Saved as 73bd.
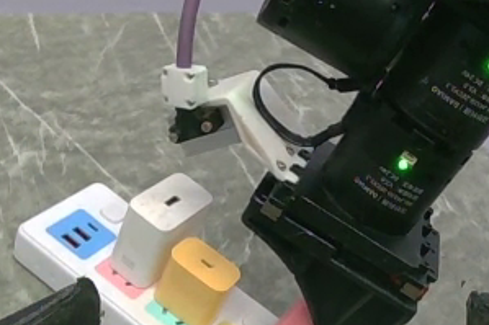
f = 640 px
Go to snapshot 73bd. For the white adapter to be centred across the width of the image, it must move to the right.
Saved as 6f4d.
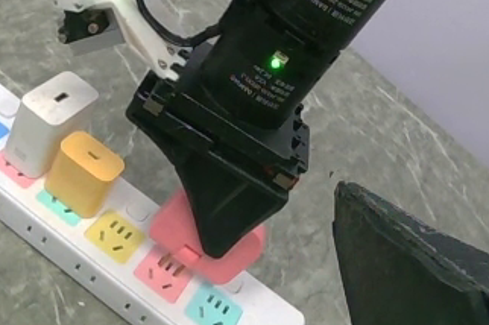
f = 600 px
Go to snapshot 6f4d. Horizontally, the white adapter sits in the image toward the left.
